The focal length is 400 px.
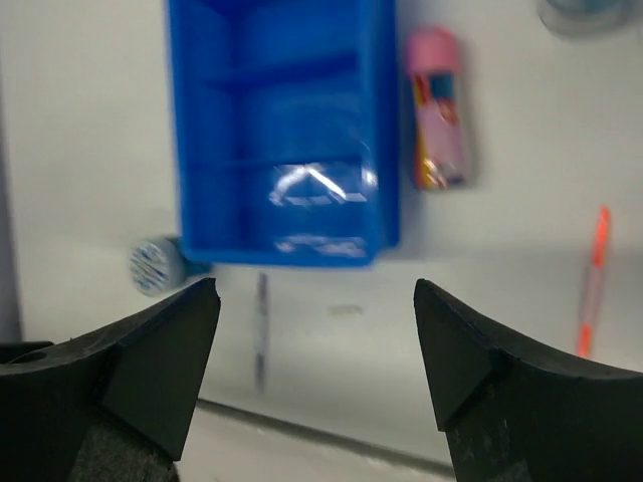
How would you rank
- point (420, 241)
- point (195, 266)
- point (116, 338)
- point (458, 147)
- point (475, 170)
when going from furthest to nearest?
point (195, 266) → point (420, 241) → point (475, 170) → point (458, 147) → point (116, 338)

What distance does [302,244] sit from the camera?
0.414 m

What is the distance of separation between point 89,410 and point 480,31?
1.212ft

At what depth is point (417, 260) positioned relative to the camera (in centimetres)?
36.8

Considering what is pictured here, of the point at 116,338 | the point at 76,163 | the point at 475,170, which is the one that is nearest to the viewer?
the point at 116,338

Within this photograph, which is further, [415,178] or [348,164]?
[348,164]

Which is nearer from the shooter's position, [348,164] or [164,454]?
[164,454]

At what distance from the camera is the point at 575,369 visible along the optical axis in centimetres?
6.7

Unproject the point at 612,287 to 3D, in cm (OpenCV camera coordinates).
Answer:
(22.1, 3.9, 30.5)

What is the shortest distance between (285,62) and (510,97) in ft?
0.635

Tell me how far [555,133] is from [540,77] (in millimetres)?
46

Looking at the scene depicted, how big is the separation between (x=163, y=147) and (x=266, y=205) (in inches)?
6.71

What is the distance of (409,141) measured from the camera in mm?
356

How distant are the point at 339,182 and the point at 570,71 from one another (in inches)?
8.34

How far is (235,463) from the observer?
0.483 meters

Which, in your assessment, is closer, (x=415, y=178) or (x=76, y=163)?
(x=415, y=178)

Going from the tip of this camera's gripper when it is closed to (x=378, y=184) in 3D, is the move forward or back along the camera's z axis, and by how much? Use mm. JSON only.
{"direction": "forward", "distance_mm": 157}

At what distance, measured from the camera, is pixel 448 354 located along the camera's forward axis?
0.348 ft

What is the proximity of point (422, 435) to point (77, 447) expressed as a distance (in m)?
0.375

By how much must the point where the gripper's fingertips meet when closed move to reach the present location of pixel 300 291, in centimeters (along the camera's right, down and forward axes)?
(-2.6, 3.9, 27.6)

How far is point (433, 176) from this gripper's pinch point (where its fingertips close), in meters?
0.197

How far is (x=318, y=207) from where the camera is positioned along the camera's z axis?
40.3cm

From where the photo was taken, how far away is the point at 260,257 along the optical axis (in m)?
0.343

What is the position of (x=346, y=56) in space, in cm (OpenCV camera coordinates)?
(1.3, -15.6, 33.7)

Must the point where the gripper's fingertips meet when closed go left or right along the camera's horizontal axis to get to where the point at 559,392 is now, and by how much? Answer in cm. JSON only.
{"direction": "right", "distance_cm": 3.8}

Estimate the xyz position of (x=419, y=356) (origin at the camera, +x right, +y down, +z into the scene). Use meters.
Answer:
(0.085, 0.114, 0.377)

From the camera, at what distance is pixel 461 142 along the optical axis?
31.4 centimetres
